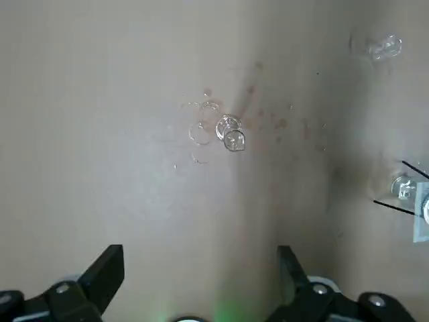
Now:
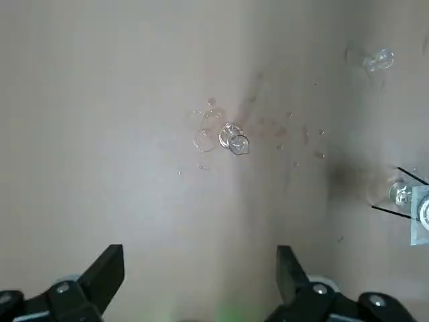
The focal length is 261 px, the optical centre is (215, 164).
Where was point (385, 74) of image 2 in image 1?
[391, 63]
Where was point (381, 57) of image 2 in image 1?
[388, 44]
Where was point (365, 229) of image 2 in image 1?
[366, 225]
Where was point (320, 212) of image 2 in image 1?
[320, 207]
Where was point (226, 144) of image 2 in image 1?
[223, 138]
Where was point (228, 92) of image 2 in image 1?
[225, 83]
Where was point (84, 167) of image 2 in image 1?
[77, 161]
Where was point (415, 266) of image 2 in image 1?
[416, 262]
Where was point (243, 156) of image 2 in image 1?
[239, 152]
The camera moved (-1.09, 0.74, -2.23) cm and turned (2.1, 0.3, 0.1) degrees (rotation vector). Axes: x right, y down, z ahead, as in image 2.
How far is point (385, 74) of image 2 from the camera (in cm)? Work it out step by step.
Same point in image 1: (391, 63)
Lens distortion: small
With the camera's turn undone = (391, 63) rotated by (-2.1, -0.3, -0.1) degrees = (387, 74)
Disparity in x = 387 - 385 = 2 px, too small to triangulate
Estimated depth ≈ 59.9 cm
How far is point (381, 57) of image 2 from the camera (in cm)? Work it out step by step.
Same point in image 1: (388, 44)
Lens distortion: small
With the camera's turn undone = (388, 44) rotated by (-2.1, -0.3, -0.1) degrees = (383, 55)
Disparity in x = 383 - 381 = 2 px, too small to triangulate
Estimated depth ≈ 59.2 cm
